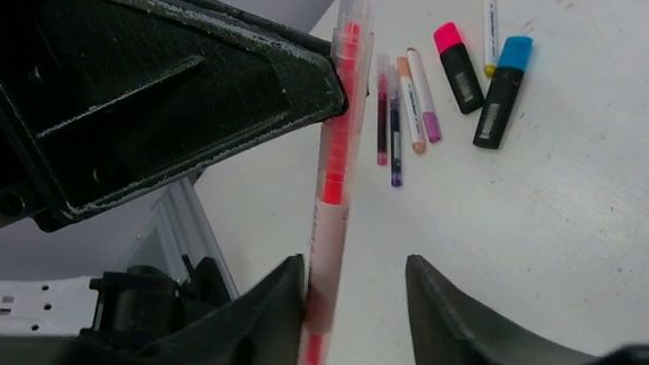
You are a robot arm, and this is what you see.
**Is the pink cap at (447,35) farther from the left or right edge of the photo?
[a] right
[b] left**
[b]

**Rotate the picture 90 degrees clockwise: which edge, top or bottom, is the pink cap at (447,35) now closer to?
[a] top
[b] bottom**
[b]

